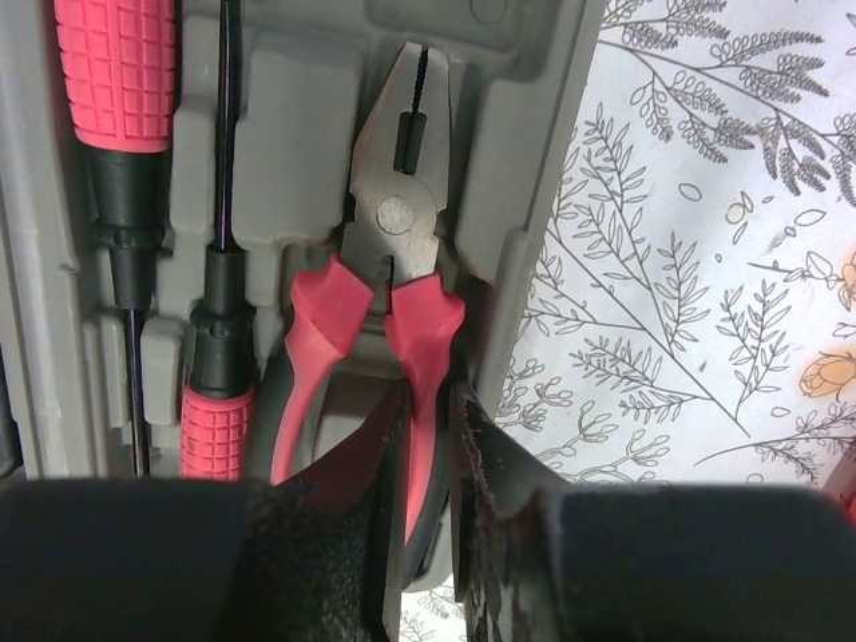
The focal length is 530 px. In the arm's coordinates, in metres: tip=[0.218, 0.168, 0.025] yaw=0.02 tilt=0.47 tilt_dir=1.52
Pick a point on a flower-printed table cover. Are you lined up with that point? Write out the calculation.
Flower-printed table cover: at (685, 353)
Spot straight below the gripper: (430, 392)
Error right in the picture ≈ 0.086 m
Error up in the picture ≈ -0.002 m
Picture right, in the arm's axes = (cos(yaw), sin(yaw)) = (cos(0.02), sin(0.02)) = (1.000, 0.020)
Picture up, in the arm's axes = (-sin(yaw), cos(yaw)) = (-0.020, 1.000)
Move = error right * picture right + error up * picture up = 0.086 * (1.000, 0.020) + (-0.002) * (-0.020, 1.000) = (0.086, 0.000) m
New position = tip + move = (0.218, 0.168) + (0.086, 0.000) = (0.304, 0.168) m
Length of the move = sqrt(0.086^2 + 0.000^2) = 0.086 m
Lined up (within 0.02 m)? 0.086 >= 0.02, so no
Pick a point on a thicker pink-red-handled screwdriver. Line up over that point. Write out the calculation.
Thicker pink-red-handled screwdriver: at (117, 43)
Spot straight below the gripper: (430, 392)
Error right in the picture ≈ -0.066 m
Error up in the picture ≈ 0.088 m
Picture right, in the arm's axes = (cos(yaw), sin(yaw)) = (cos(0.02), sin(0.02)) = (1.000, 0.020)
Picture up, in the arm's axes = (-sin(yaw), cos(yaw)) = (-0.020, 1.000)
Move = error right * picture right + error up * picture up = -0.066 * (1.000, 0.020) + 0.088 * (-0.020, 1.000) = (-0.068, 0.087) m
New position = tip + move = (0.218, 0.168) + (-0.068, 0.087) = (0.150, 0.255) m
Length of the move = sqrt((-0.068)^2 + 0.087^2) = 0.110 m
Already lined up (within 0.02 m)? 0.110 >= 0.02, so no
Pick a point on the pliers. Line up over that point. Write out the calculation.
Pliers: at (399, 161)
Spot straight below the gripper: (430, 392)
Error right in the picture ≈ -0.007 m
Error up in the picture ≈ 0.062 m
Picture right, in the arm's axes = (cos(yaw), sin(yaw)) = (cos(0.02), sin(0.02)) = (1.000, 0.020)
Picture up, in the arm's axes = (-sin(yaw), cos(yaw)) = (-0.020, 1.000)
Move = error right * picture right + error up * picture up = -0.007 * (1.000, 0.020) + 0.062 * (-0.020, 1.000) = (-0.008, 0.062) m
New position = tip + move = (0.218, 0.168) + (-0.008, 0.062) = (0.210, 0.230) m
Length of the move = sqrt((-0.008)^2 + 0.062^2) = 0.063 m
Already lined up (within 0.02 m)? 0.063 >= 0.02, so no
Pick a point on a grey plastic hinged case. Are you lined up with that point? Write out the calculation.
Grey plastic hinged case: at (318, 56)
Spot straight below the gripper: (430, 392)
Error right in the picture ≈ -0.024 m
Error up in the picture ≈ 0.086 m
Picture right, in the arm's axes = (cos(yaw), sin(yaw)) = (cos(0.02), sin(0.02)) = (1.000, 0.020)
Picture up, in the arm's axes = (-sin(yaw), cos(yaw)) = (-0.020, 1.000)
Move = error right * picture right + error up * picture up = -0.024 * (1.000, 0.020) + 0.086 * (-0.020, 1.000) = (-0.026, 0.086) m
New position = tip + move = (0.218, 0.168) + (-0.026, 0.086) = (0.192, 0.254) m
Length of the move = sqrt((-0.026)^2 + 0.086^2) = 0.090 m
Lined up (within 0.02 m)? 0.090 >= 0.02, so no
